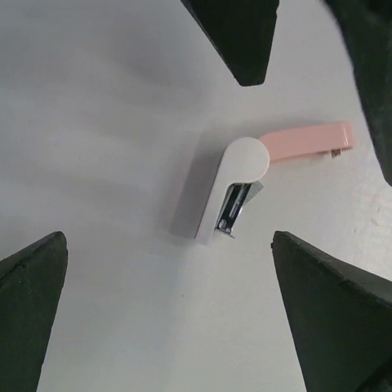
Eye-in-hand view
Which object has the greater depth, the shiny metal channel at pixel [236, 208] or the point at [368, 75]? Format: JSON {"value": "shiny metal channel at pixel [236, 208]"}
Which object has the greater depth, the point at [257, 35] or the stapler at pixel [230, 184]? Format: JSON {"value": "stapler at pixel [230, 184]"}
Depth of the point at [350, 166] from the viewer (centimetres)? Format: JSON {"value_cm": 22.5}
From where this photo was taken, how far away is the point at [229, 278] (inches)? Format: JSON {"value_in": 8.6}
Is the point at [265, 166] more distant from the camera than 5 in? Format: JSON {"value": true}
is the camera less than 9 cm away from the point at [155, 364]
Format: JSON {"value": false}
